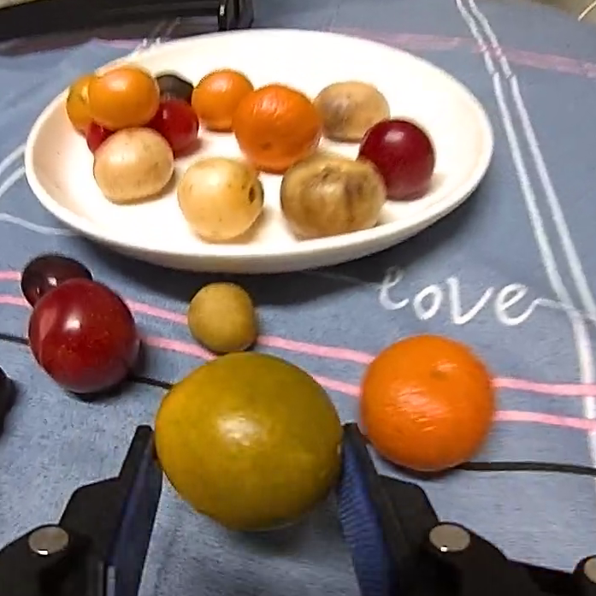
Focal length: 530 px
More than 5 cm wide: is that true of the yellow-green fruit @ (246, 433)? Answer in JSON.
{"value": false}
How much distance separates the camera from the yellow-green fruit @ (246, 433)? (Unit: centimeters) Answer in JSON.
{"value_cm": 9.7}
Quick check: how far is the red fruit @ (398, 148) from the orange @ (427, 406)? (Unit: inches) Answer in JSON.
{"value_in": 5.3}
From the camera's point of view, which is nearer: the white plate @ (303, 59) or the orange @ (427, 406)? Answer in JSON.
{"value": "orange"}
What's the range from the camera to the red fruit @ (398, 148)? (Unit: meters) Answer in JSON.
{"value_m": 0.231}
